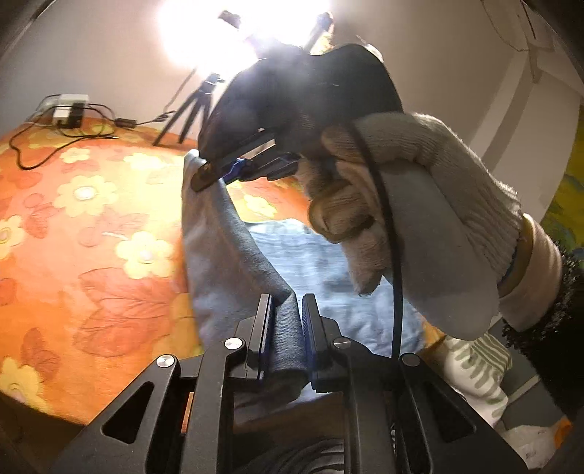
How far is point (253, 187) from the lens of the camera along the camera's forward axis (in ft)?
1.535

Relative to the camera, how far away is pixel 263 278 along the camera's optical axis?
133 millimetres

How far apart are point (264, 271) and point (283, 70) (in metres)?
0.113

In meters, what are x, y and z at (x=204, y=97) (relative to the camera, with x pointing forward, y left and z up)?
(0.375, 0.175, 0.302)

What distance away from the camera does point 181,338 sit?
0.519ft

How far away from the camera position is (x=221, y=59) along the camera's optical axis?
1.146 feet

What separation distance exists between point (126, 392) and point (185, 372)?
0.079 feet

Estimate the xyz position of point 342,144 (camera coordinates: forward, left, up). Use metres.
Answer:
(0.086, -0.023, 0.040)

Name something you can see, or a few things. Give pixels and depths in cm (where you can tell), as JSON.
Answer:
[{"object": "white knit glove", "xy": [420, 204], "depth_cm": 7.4}, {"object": "black cable", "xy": [394, 255]}]

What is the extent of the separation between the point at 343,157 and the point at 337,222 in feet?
0.093

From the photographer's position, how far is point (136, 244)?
0.200 metres

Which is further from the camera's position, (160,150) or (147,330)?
(160,150)

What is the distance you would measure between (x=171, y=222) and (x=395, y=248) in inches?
10.29

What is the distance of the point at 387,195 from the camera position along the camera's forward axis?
0.256ft

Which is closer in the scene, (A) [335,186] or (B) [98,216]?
(A) [335,186]

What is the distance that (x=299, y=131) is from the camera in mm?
96

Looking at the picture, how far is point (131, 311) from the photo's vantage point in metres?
0.148
